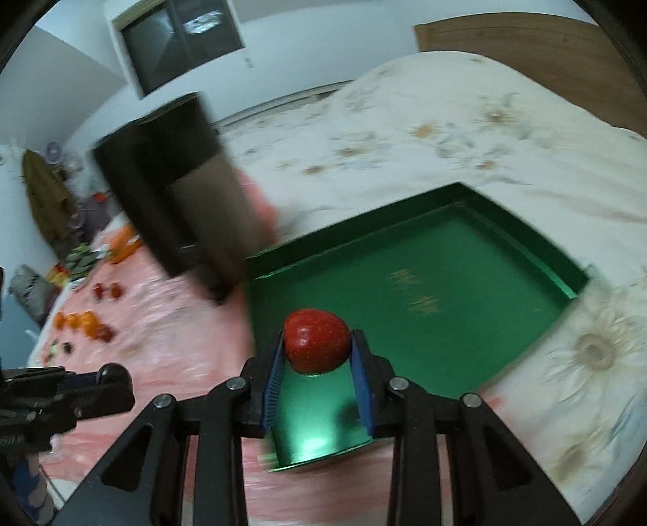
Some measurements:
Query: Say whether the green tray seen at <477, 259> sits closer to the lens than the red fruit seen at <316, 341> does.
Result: No
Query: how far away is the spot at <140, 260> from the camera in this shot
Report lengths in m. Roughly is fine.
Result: Approx. 0.42 m
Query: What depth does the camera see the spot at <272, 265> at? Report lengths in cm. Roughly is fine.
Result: Approx. 28 cm
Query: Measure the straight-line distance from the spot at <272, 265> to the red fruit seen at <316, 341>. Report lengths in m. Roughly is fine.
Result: Approx. 0.20 m
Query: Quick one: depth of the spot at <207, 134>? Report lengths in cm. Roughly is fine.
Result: Approx. 21 cm
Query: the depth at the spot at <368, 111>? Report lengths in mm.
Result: Approx. 648 mm
